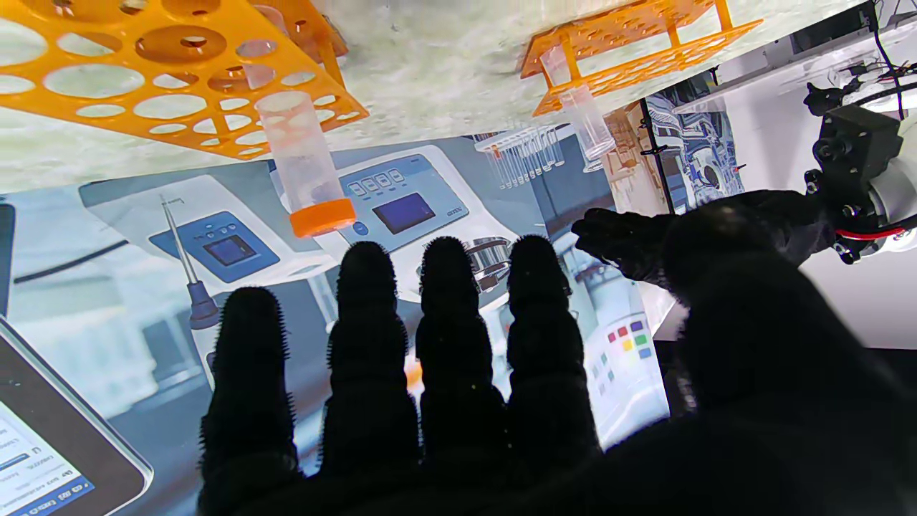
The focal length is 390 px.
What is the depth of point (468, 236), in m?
0.907
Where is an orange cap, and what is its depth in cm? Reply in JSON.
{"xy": [329, 216], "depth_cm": 20.6}
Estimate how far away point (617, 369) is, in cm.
131.2
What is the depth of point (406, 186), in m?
0.811
